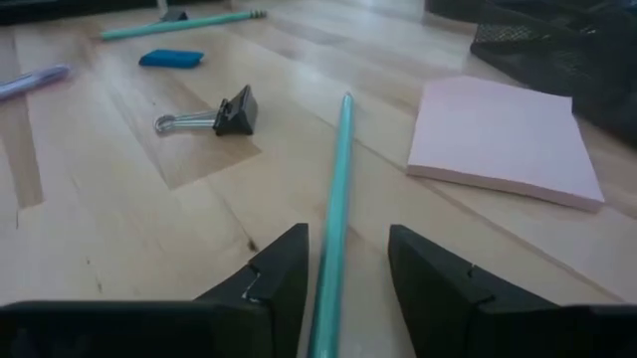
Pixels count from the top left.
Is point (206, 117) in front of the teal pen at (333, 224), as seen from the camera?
No.
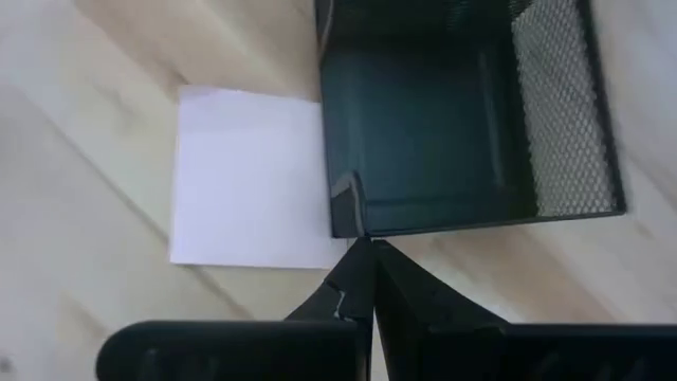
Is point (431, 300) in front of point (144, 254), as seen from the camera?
Yes.
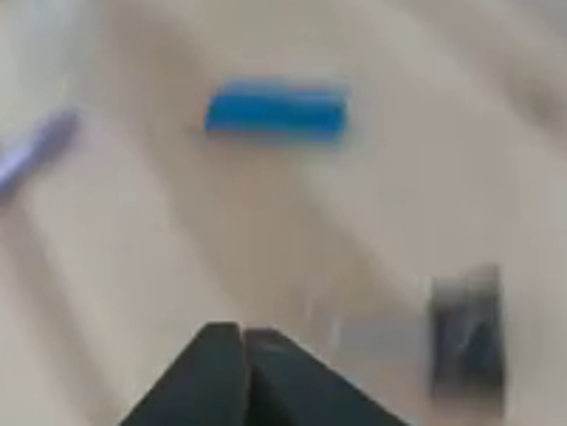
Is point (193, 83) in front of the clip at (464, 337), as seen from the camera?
No.
